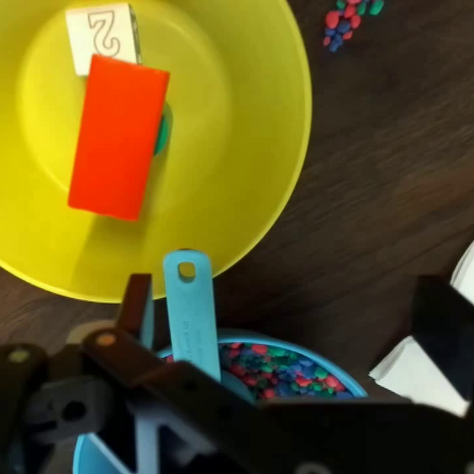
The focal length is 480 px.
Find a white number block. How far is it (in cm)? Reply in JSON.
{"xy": [103, 35], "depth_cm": 22.8}
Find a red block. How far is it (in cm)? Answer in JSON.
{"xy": [119, 139], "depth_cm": 18.4}
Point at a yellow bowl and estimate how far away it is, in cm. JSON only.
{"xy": [253, 145], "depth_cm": 25.0}
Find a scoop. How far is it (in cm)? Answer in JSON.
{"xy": [193, 316], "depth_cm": 22.7}
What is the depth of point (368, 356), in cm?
32.2
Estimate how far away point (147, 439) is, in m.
0.097
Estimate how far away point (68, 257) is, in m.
0.248
